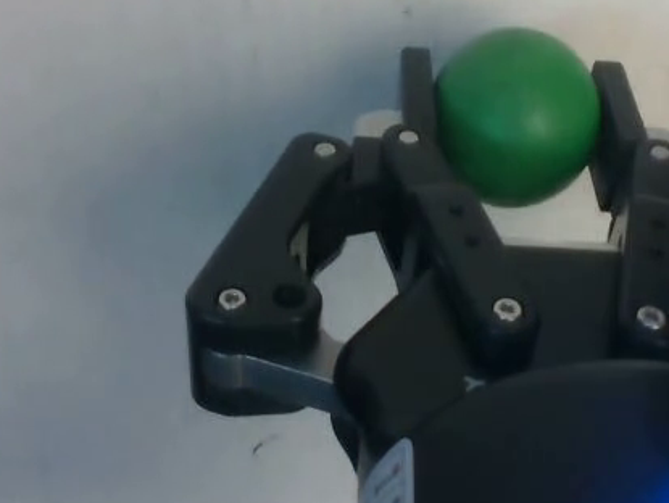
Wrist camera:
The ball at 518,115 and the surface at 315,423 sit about 0.204 m from each other.
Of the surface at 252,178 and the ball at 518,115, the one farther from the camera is the surface at 252,178.
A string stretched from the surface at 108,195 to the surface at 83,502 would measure 0.155 m.
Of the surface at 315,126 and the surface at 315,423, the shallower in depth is the surface at 315,126.
